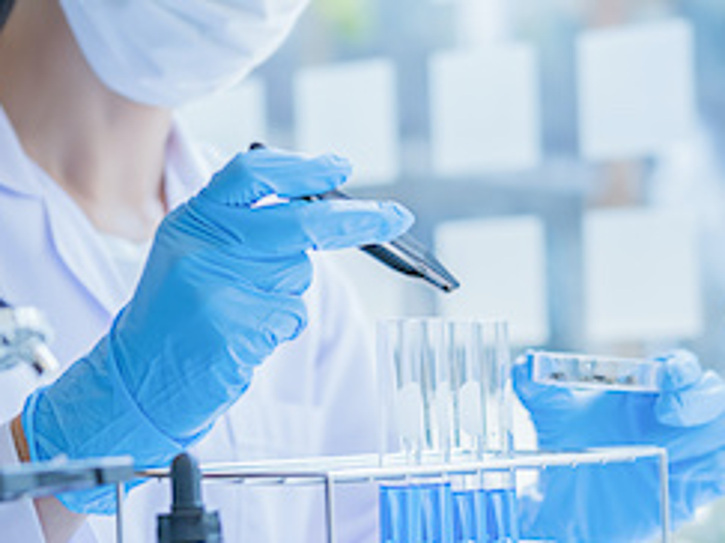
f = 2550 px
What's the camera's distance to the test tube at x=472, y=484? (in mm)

1051 mm

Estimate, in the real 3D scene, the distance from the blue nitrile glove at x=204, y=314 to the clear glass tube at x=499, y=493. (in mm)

144 mm

